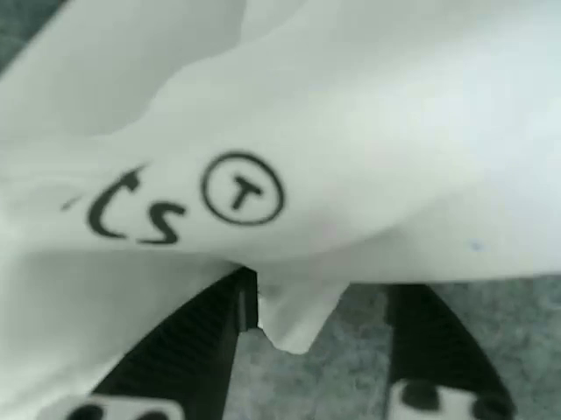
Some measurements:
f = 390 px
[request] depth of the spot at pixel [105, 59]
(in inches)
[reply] 3.9
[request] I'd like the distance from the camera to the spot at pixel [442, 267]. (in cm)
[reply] 12.2
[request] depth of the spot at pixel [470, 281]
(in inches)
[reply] 5.0
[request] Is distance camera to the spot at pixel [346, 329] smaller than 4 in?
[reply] no
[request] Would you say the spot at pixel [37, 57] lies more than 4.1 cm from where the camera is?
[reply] yes
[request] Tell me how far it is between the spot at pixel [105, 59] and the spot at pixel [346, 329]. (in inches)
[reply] 4.3
